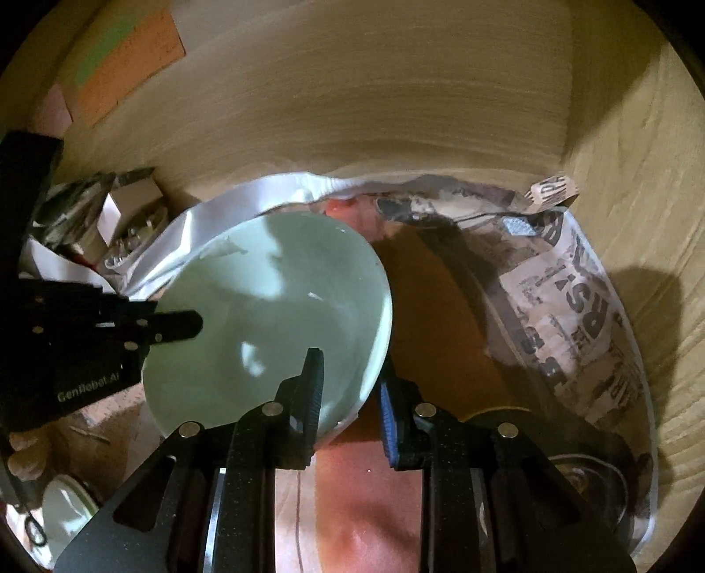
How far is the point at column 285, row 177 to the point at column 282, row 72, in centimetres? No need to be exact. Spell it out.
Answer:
ten centimetres
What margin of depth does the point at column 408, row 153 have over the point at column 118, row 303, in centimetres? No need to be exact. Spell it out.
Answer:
eight centimetres
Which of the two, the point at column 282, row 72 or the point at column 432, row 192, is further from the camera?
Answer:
the point at column 432, row 192
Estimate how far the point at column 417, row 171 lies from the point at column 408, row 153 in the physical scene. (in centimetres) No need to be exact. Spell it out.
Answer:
two centimetres
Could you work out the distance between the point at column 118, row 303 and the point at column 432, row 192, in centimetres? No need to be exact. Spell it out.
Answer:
twenty-six centimetres
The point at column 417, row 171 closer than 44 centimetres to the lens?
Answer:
yes
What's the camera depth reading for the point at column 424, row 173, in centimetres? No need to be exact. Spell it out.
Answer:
twenty-one centimetres
